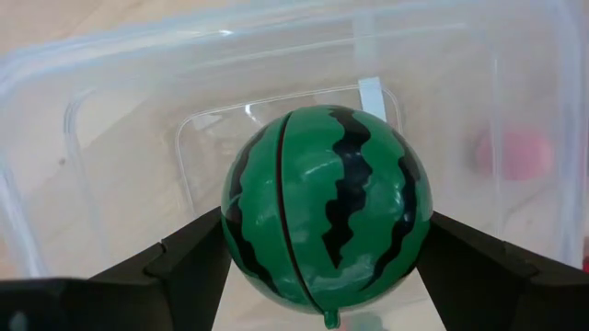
What's the z-distance of pixel (340, 217) from the camera?
74 millimetres

When you look at this photo, can you tell me which of the two, pixel (501, 16) or the green striped ball at (327, 211), is positioned farther away from the camera that took it?
Pixel (501, 16)

Judging by depth only, is pixel (157, 59) nearer to the viewer than pixel (323, 162)? Write 1 for yes and 0 for no.
0

If I'm looking through this camera, how far away is pixel (272, 187)?
76 millimetres

Does pixel (242, 177) lie beyond 200 millimetres of the camera? Write 1 for yes and 0 for no.
0

Please give distance of the green striped ball at (327, 211) from pixel (478, 260).
37 millimetres

Report the depth value at pixel (478, 260).
70 millimetres

Pixel (340, 217) from pixel (242, 177), distance?
29 millimetres

